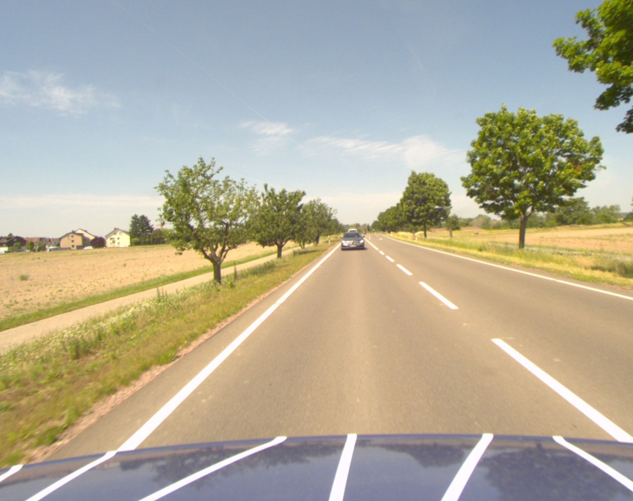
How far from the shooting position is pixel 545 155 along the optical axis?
20390 millimetres

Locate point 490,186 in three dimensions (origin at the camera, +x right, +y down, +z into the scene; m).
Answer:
(9.76, -3.59, 21.45)

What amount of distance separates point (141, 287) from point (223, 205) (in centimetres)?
1014

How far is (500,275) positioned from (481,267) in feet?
9.81

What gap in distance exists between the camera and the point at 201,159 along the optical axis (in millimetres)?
18262

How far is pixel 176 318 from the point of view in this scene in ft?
30.5

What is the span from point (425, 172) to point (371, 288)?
46.8m

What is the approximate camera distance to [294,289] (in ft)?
38.5

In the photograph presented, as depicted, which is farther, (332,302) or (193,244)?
(193,244)

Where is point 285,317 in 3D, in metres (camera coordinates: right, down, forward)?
(-0.57, 1.30, 8.05)

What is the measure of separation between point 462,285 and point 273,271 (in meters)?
9.53

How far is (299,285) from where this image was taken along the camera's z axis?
1261cm

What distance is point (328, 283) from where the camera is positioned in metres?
12.7

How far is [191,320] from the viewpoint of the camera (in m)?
8.81

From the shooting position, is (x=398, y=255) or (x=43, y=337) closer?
(x=43, y=337)

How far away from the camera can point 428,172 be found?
54.6m

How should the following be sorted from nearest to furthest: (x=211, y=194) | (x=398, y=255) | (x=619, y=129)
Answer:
(x=619, y=129) < (x=211, y=194) < (x=398, y=255)

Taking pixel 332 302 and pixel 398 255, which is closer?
pixel 332 302

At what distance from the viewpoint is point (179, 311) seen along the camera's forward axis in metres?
9.71

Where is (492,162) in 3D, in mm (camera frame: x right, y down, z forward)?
(9888, -4906, 21400)

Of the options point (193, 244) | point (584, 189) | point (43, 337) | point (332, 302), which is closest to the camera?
point (332, 302)

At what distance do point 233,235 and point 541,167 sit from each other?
1578 cm

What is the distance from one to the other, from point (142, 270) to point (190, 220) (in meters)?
24.3
